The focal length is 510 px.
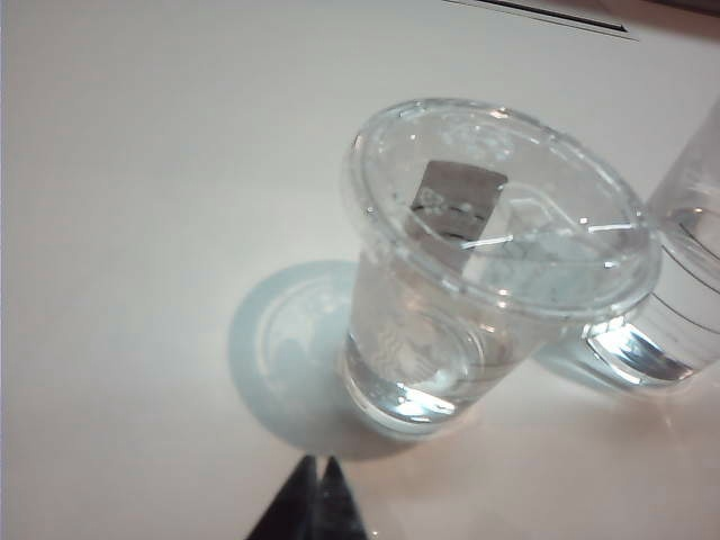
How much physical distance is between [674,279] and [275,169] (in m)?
0.22

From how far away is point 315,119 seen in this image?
0.35 metres

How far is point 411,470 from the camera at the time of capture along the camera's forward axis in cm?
20.3

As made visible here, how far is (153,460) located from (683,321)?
0.22 metres

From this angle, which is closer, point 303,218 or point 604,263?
point 604,263

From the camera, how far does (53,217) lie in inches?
9.73

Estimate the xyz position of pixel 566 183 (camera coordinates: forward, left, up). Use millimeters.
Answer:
(174, -67, 30)

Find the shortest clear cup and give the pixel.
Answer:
(450,305)

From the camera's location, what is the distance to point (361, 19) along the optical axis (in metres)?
0.48

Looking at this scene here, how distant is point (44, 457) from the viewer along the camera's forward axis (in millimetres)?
178

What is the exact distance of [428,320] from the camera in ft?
0.48

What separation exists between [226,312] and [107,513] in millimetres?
91

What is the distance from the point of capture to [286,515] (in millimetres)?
79

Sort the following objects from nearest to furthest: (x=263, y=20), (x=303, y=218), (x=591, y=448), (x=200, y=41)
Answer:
(x=591, y=448) < (x=303, y=218) < (x=200, y=41) < (x=263, y=20)

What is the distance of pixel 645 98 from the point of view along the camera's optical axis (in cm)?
50.7

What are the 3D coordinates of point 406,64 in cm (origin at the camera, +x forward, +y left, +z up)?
(44.1, -3.2, 17.8)

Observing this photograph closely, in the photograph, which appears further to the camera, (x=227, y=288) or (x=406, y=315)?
(x=227, y=288)

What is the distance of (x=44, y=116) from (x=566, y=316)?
305 millimetres
